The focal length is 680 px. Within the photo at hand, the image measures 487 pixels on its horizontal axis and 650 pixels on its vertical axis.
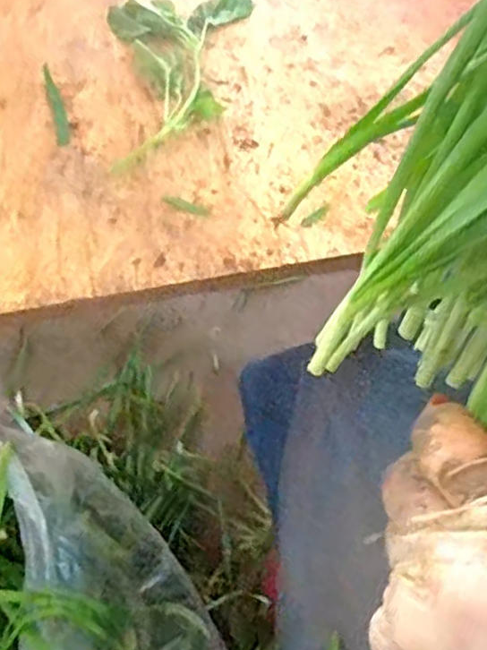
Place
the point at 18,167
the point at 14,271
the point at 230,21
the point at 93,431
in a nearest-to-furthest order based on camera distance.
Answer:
the point at 14,271, the point at 18,167, the point at 230,21, the point at 93,431

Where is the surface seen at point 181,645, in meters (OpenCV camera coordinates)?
(-0.037, 0.188, 0.426)

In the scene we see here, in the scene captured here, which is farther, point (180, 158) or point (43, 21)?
point (43, 21)

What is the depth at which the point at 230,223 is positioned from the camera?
370mm

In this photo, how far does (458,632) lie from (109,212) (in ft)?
0.921

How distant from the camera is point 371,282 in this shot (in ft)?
0.735

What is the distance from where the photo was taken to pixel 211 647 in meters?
0.435

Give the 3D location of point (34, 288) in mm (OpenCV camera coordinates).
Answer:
(-106, -19, 349)

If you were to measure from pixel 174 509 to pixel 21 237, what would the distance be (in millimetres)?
477

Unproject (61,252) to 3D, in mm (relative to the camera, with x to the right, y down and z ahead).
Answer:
(-97, -39, 362)

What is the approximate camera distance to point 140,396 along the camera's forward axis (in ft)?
2.875

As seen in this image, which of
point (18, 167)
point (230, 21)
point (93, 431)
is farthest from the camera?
point (93, 431)

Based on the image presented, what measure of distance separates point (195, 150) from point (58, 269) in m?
0.113

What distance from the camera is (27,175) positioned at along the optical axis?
1.302 feet

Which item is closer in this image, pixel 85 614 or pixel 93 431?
pixel 85 614

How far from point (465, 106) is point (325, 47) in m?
0.265

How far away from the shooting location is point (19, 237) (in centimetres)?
36.9

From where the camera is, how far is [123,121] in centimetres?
42.1

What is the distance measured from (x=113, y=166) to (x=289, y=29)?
0.179 meters

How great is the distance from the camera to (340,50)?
0.456 metres

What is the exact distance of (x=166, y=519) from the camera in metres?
0.765

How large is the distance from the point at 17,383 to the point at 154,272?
62.1cm

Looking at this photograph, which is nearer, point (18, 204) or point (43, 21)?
point (18, 204)
